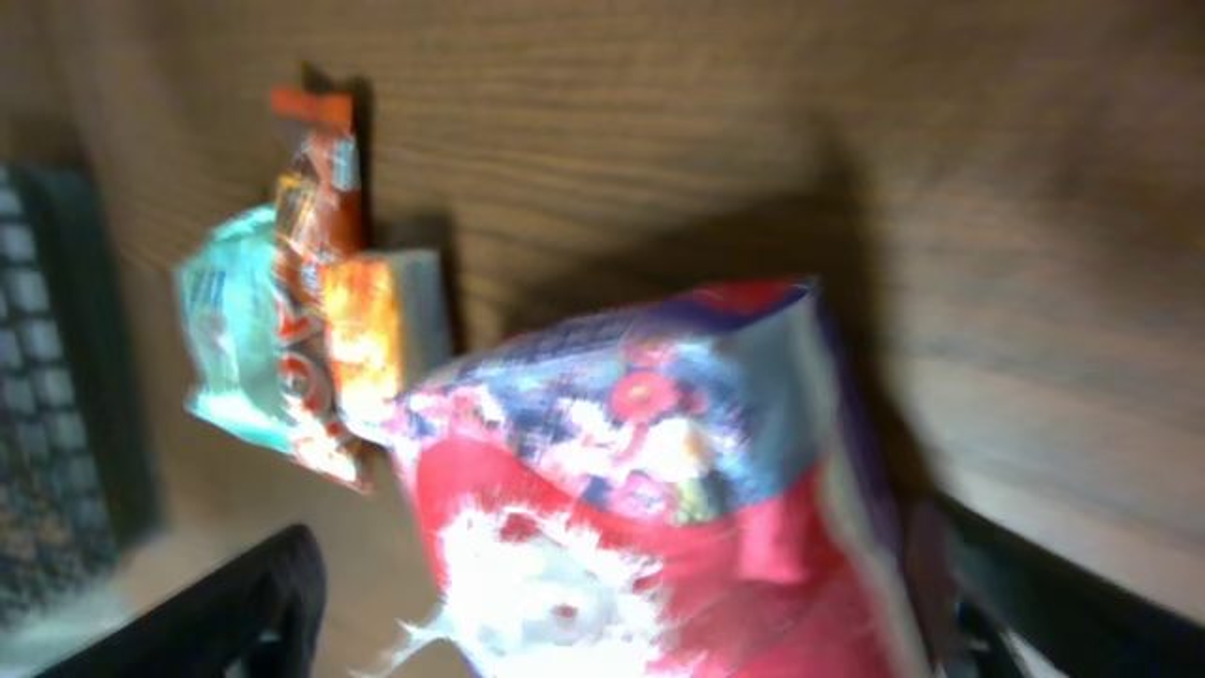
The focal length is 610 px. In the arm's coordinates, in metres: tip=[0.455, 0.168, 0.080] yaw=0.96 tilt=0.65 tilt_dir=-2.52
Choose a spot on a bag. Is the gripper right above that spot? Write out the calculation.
Bag: at (658, 492)
Spot straight below the gripper: (688, 486)
Gap right in the image ≈ -0.006 m
Gap up in the image ≈ -0.003 m
Image right, in the arm's axes = (cos(yaw), sin(yaw)) = (cos(0.96), sin(0.96)) = (0.574, 0.819)
Image up, in the arm's axes = (-sin(yaw), cos(yaw)) = (-0.819, 0.574)
Move = gap right × image right + gap up × image up = -0.006 × (0.574, 0.819) + (-0.003) × (-0.819, 0.574) = (-0.001, -0.007) m
Target = tip + move = (0.455, 0.168) + (-0.001, -0.007) = (0.454, 0.161) m
Length of the move = √((-0.001)² + (-0.007)²) = 0.007 m
Lined up (within 0.02 m)? 0.007 < 0.02, so yes
